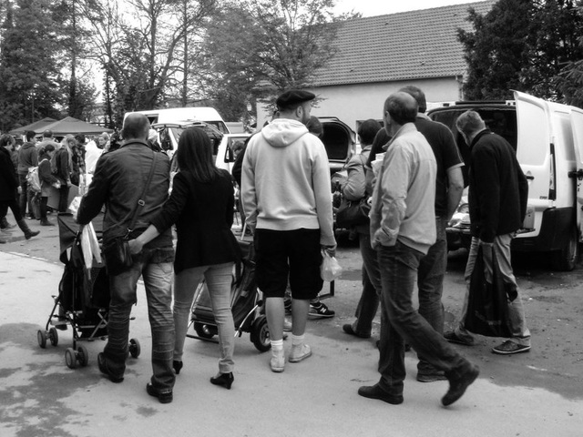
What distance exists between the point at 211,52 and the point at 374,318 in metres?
28.0

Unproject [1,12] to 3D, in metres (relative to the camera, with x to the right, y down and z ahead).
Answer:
(-16.88, -12.01, 42.56)

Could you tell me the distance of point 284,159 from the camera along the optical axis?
5086 mm

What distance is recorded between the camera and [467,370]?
14.4 feet

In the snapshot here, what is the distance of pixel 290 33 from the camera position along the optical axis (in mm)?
24703

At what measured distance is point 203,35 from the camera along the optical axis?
128 feet

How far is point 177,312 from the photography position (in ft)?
16.4

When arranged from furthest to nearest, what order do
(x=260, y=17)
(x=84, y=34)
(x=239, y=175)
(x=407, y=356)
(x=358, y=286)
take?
(x=84, y=34) → (x=260, y=17) → (x=358, y=286) → (x=239, y=175) → (x=407, y=356)

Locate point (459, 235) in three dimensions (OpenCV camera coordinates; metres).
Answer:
(1.94, 0.19, 8.45)

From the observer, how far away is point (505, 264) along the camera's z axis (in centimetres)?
565

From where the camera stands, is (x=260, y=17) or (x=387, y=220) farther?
(x=260, y=17)

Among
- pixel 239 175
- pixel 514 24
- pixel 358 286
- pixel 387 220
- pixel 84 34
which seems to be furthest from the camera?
pixel 84 34

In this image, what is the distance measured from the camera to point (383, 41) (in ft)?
112

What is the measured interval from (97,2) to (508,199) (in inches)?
1451

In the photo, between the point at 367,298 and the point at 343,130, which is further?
the point at 343,130

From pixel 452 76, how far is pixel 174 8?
16.6 meters

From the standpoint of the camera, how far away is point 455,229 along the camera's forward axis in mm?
8461

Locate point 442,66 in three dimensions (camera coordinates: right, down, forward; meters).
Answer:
(6.28, -6.36, 30.48)

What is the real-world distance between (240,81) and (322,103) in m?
8.21

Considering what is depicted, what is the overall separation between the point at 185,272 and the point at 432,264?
66.8 inches

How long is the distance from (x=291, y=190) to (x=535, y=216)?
4.04 m

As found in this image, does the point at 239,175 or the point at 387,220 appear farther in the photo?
the point at 239,175

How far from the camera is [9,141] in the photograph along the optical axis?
598 inches
